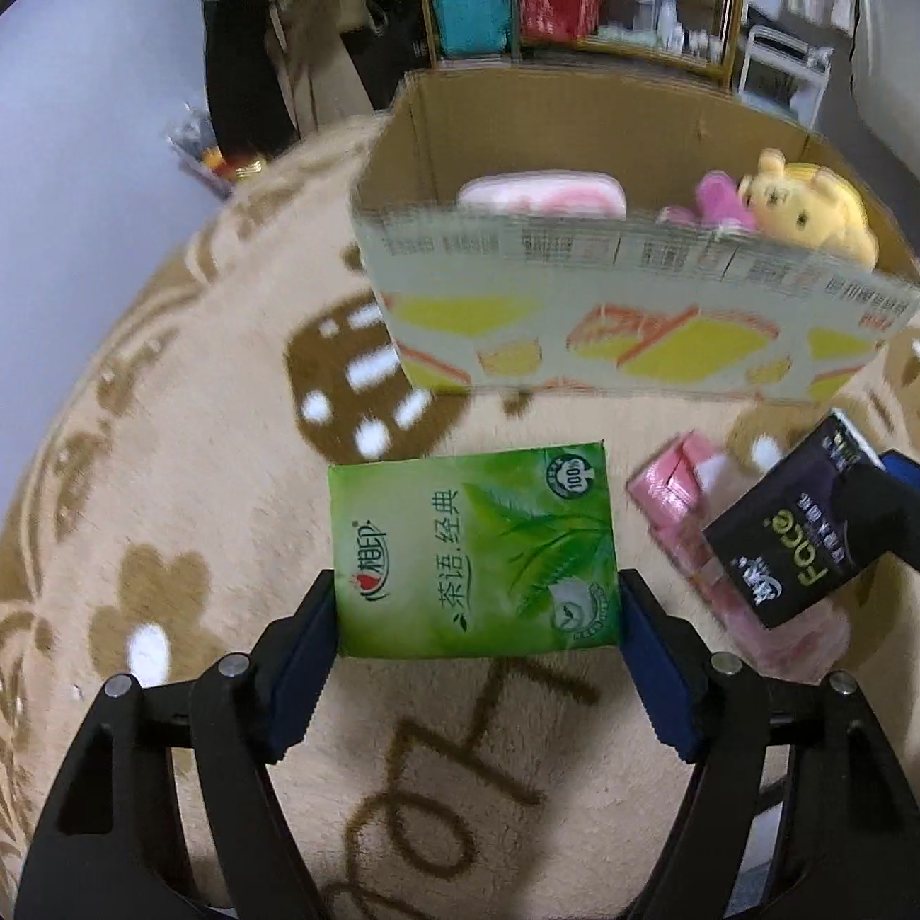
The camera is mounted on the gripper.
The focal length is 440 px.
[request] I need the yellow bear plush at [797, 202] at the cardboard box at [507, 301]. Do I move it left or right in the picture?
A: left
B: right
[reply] A
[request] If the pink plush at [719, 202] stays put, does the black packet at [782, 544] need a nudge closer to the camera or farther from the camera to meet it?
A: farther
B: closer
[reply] A
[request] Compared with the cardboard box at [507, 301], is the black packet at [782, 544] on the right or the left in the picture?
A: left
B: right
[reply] B
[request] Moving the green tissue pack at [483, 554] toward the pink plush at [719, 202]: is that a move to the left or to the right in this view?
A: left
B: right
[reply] B
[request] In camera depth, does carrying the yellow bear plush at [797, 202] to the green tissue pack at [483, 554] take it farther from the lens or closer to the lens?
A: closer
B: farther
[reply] A
